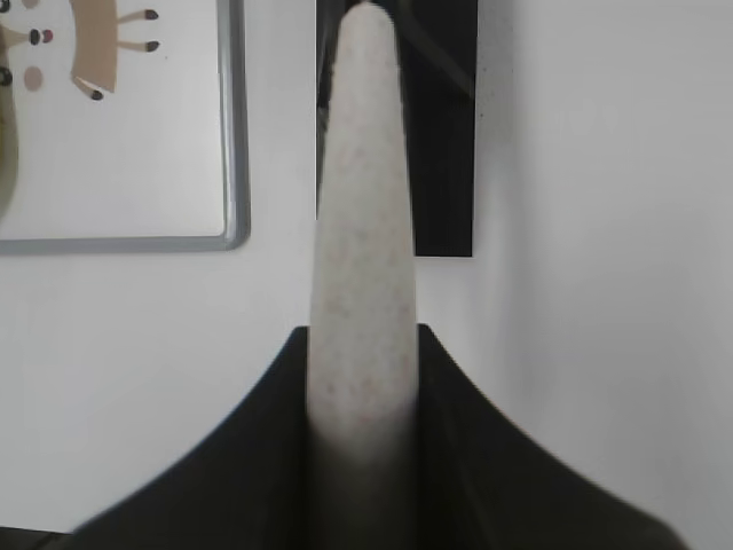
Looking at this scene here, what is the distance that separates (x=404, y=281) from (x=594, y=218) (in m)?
0.211

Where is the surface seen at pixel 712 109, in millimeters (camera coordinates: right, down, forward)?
(160, -67, 263)

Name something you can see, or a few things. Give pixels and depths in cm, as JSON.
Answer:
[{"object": "handle", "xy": [361, 206], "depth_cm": 9.0}, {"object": "black stand", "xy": [441, 138], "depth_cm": 27.5}]

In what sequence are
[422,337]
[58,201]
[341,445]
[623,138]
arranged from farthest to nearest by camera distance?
[58,201]
[623,138]
[422,337]
[341,445]

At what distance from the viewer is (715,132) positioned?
0.263m

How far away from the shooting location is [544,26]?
0.270m

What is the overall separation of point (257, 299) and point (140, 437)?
0.102 m

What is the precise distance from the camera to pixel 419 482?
8.8cm

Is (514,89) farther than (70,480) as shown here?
No

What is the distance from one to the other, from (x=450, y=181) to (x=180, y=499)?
0.755ft

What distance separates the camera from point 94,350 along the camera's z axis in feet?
1.015

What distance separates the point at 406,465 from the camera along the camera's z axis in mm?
85

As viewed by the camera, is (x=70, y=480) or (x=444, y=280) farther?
(x=70, y=480)

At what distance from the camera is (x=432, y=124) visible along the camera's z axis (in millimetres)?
275

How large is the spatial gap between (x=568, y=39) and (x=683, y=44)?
2.02 inches

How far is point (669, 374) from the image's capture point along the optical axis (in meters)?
0.274

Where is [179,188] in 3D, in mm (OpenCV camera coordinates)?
(-98, -34, 291)

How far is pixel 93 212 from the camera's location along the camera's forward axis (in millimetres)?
298
